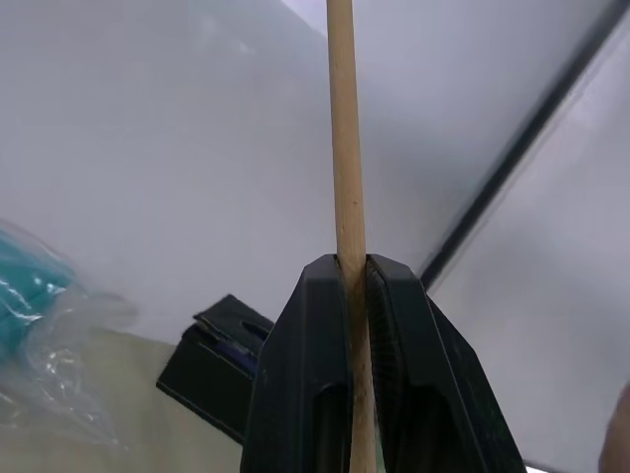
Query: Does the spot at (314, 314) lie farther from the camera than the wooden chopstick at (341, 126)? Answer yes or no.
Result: no
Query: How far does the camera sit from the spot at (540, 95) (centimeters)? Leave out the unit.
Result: 79.9
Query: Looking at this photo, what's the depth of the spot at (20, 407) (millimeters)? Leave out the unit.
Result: 314
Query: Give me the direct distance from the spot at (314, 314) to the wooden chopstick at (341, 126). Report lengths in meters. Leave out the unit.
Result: 0.054
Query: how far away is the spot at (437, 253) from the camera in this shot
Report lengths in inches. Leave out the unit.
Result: 34.9
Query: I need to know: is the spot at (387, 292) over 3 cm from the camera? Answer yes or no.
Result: yes
